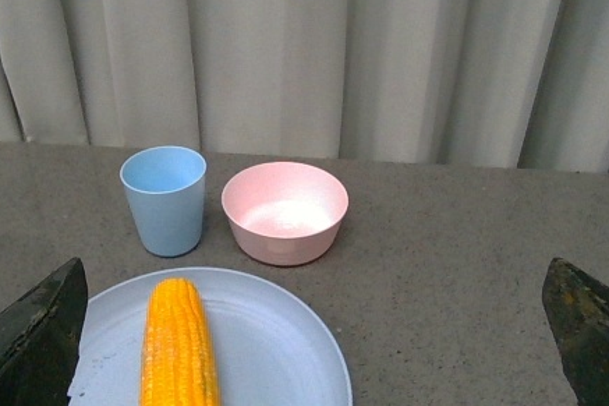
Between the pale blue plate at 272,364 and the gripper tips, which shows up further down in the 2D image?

the pale blue plate at 272,364

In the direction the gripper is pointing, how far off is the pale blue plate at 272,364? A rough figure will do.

roughly 20 cm

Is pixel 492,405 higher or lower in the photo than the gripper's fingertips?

lower

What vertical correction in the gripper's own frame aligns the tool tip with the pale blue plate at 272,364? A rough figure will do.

down 27 cm

